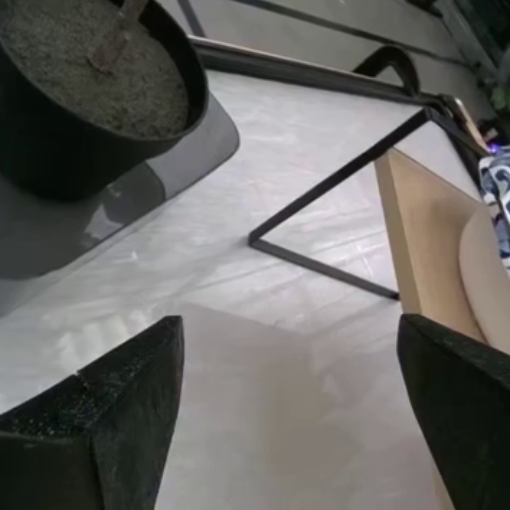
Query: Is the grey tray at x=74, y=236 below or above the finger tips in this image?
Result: above
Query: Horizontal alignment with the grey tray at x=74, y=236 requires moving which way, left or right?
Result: left
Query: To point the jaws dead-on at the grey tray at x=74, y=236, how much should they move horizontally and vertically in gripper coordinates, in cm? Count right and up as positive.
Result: (-12.2, -3.5)
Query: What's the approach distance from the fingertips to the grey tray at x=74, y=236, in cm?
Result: 18.6
